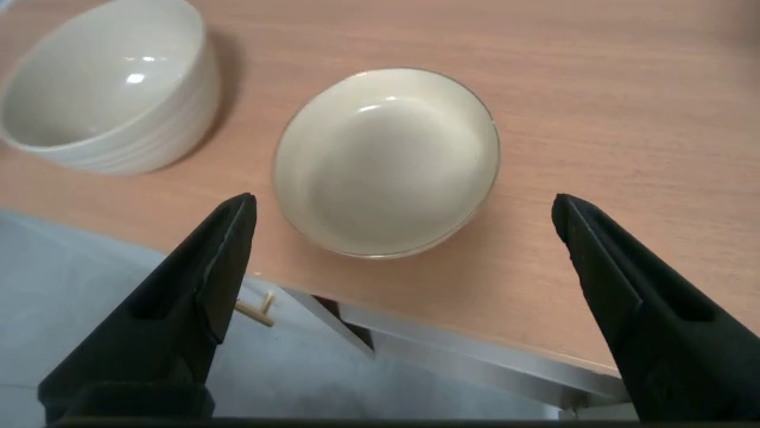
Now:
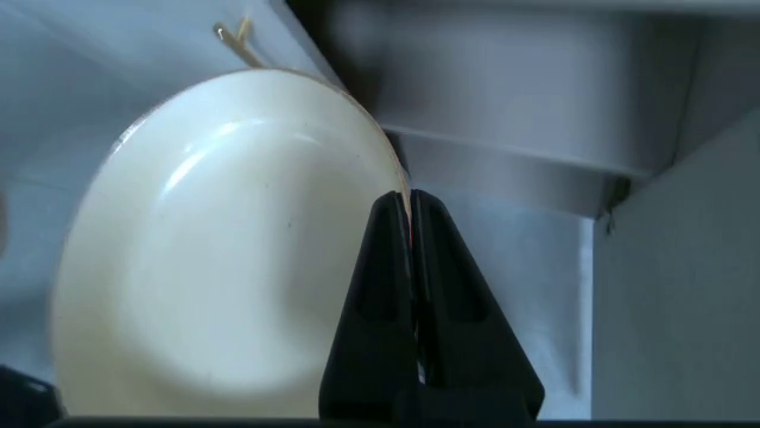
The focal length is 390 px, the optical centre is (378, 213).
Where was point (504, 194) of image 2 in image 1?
[470, 377]
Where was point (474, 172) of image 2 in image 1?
[441, 352]
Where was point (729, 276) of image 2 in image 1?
out of view
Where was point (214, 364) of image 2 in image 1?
out of view
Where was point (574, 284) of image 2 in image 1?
out of view
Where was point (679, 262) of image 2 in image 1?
out of view
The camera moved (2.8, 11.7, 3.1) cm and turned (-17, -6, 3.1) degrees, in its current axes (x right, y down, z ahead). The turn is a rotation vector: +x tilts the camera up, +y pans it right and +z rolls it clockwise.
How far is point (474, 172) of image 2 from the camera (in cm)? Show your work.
Same point in image 1: (441, 352)
Lens distortion: small
Corrected for the turn = (441, 352) rotated by (17, 6, -3.1) degrees = (483, 228)
Parallax in y = 228 - 172 = 56 px
Pixels from centre = 228 - 213 = 15 px
Depth = (focal length * move down - pixels from centre * move ahead) / parallax = (390 * 11.7 - 15 * 3.1) / 56 = (4563 - 46.5) / 56 = 4516.5 / 56 = 80.7 cm
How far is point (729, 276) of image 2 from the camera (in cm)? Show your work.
Same point in image 1: out of view, so can't triangulate
Depth by eye ~ 25.9 cm
